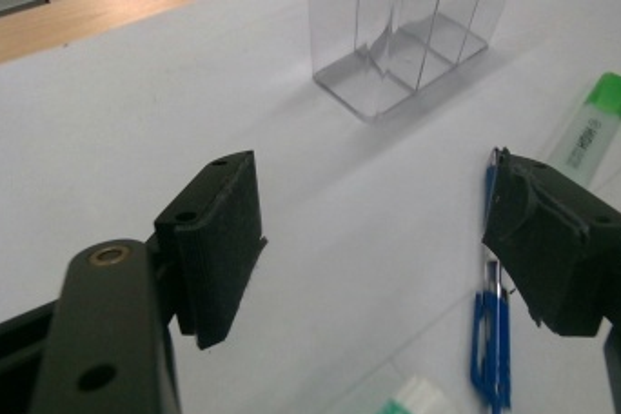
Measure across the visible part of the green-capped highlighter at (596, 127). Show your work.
Actual span ≈ 2.4 cm
Edge pixels: (575, 116), (612, 135)
Span in the image = √((612 − 575)² + (135 − 116)²) = 42 px
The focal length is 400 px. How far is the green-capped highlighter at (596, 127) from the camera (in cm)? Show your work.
Depth = focal length × actual span / span in the image = 400 × 2.4 / 42 = 22.9 cm
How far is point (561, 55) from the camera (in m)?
0.289
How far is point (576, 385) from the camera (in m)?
0.166
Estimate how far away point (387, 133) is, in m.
0.241
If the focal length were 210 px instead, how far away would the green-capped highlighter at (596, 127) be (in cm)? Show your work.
Depth = focal length × actual span / span in the image = 210 × 2.4 / 42 = 12.0 cm
